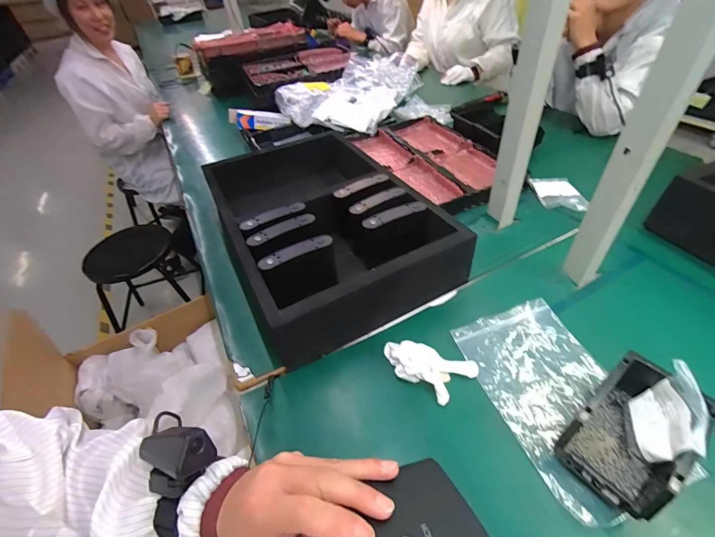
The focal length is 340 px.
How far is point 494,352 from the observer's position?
21.10 inches

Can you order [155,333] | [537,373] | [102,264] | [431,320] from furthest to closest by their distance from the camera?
1. [102,264]
2. [155,333]
3. [431,320]
4. [537,373]

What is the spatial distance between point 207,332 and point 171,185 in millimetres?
917

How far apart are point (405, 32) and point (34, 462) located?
236.9cm

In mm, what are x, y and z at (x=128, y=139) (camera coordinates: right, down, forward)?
(-1020, -575, 1536)

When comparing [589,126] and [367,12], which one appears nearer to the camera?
[589,126]

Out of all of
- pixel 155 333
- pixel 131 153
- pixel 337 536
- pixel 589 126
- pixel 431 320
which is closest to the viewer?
pixel 337 536

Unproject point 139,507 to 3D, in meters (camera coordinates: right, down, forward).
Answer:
(-0.176, 0.193, 0.278)

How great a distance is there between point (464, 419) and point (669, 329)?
1.225 feet

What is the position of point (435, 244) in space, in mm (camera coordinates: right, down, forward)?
(127, -39, 561)

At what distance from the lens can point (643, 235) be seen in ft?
2.231

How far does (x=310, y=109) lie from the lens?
1.206m

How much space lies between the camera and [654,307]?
0.575 m

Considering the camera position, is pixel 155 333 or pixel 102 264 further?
pixel 102 264

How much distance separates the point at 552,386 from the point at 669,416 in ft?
0.413

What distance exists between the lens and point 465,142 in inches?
40.21

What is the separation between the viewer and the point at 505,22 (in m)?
1.447

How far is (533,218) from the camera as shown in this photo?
785 millimetres

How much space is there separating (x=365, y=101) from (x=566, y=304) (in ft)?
3.004

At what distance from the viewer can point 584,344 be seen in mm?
555

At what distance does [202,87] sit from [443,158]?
1.552 meters

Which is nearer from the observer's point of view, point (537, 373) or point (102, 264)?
point (537, 373)

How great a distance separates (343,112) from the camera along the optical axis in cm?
117.4
